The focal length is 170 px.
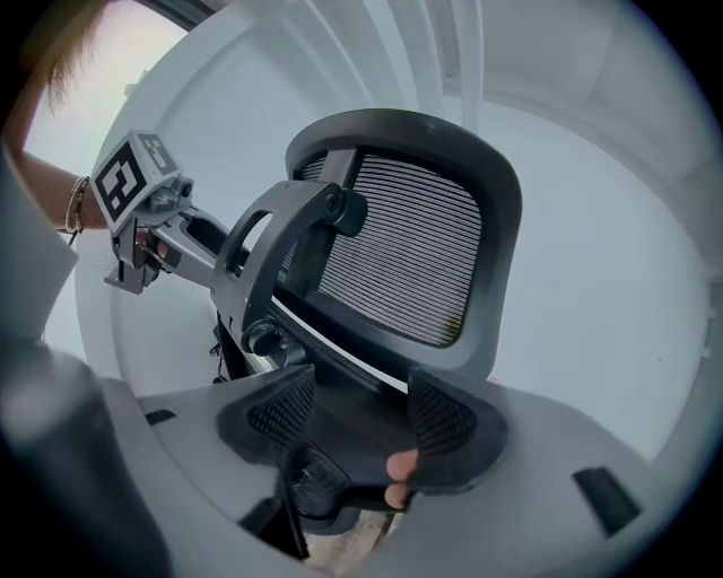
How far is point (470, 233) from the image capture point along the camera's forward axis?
0.350ft

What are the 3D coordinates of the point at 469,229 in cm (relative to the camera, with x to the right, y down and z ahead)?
(7.6, -4.1, 10.7)

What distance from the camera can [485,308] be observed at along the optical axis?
10.5 cm

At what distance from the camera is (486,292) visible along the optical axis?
104 millimetres

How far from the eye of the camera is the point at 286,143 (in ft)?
1.575

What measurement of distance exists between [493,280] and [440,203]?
0.067m

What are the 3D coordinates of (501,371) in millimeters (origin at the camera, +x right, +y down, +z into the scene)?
(530, 327, 506)

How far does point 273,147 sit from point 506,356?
114.3cm

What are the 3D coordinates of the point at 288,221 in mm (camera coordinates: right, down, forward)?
(-45, -40, 97)

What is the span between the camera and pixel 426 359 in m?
0.104

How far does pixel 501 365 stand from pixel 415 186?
2.412 feet

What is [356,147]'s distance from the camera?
4.46 inches

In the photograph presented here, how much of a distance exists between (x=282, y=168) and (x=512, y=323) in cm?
104.9

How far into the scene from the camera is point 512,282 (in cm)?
56.9

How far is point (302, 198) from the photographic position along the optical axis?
0.100 m

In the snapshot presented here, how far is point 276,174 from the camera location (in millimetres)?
510
